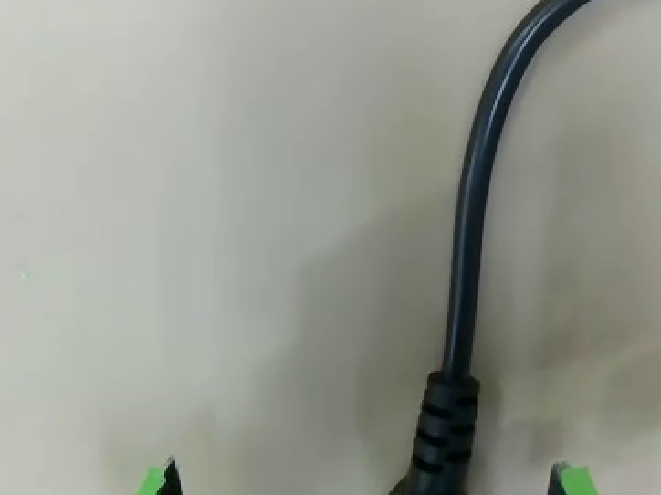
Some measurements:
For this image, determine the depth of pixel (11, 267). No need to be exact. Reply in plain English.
The camera is 162 mm from pixel (11, 267).
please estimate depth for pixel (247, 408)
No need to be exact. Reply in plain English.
The depth is 166 mm.
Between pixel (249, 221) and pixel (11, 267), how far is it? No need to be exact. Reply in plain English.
Approximately 67 mm.
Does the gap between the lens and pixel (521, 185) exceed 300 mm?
No
